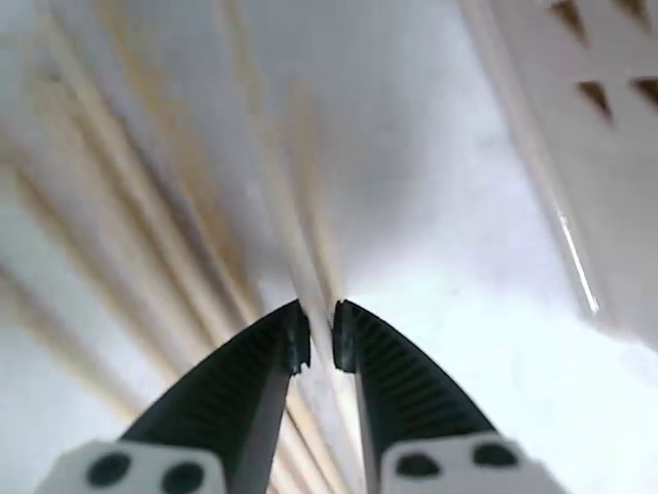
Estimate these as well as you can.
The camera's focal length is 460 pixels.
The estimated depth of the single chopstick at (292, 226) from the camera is 0.129 metres.
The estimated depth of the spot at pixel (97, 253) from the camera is 0.125 metres.
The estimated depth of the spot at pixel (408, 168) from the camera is 0.127 metres.
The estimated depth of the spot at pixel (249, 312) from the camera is 0.135 metres.
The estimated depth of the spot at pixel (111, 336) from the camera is 0.133 metres.
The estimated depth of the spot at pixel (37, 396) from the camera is 0.137 metres.
